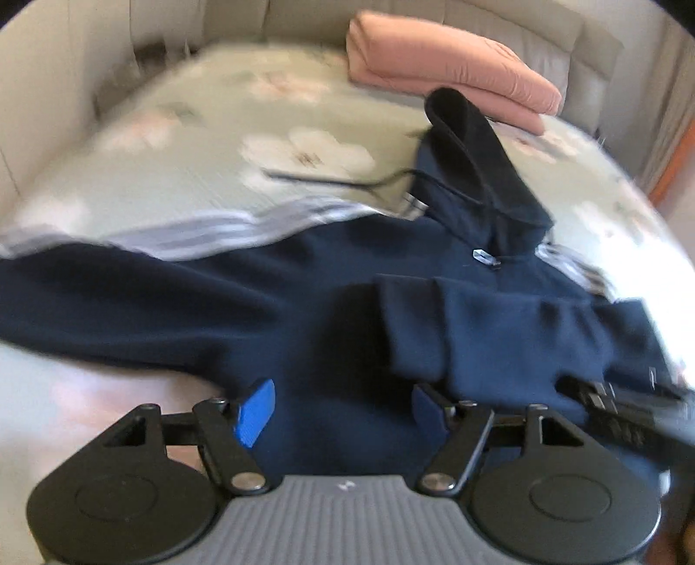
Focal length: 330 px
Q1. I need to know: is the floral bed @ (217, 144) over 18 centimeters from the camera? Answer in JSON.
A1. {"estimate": true}

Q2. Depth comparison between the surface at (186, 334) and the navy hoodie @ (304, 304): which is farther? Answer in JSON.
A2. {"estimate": "navy hoodie @ (304, 304)"}

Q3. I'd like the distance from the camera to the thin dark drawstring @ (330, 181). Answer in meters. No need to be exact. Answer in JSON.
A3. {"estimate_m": 0.39}

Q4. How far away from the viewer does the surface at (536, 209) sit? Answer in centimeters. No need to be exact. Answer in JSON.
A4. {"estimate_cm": 38}

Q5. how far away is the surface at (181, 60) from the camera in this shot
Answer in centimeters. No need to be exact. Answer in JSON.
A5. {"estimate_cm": 94}

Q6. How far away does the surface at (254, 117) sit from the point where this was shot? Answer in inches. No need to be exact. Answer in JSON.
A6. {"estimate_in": 19}

